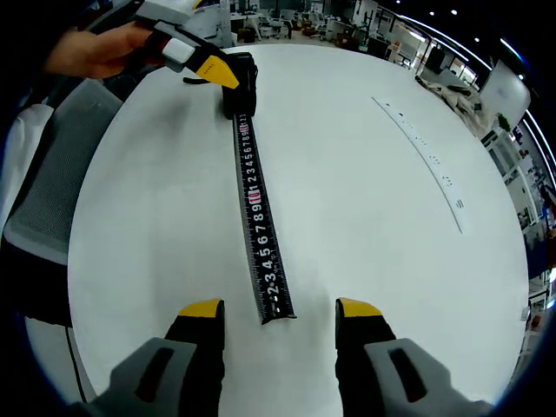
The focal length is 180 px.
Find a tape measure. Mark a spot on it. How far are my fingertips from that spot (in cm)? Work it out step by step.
Where the fingertips would meet: at (286, 298), depth ~ 12.5 cm
Tape measure: at (273, 299), depth ~ 12.2 cm
Ahead = object depth - fingertip depth = 12.2 - 12.5 = -0.3 cm
Right of the fingertips ~ -1.0 cm
Down from the fingertips ~ -0.1 cm
Total distance = sqrt(ahead**2 + right**2 + down**2) = sqrt((-0.3)**2 + (-1.0)**2 + (-0.1)**2) = 1.0 cm
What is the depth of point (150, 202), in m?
0.165
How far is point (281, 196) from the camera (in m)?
0.175
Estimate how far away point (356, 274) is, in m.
0.147
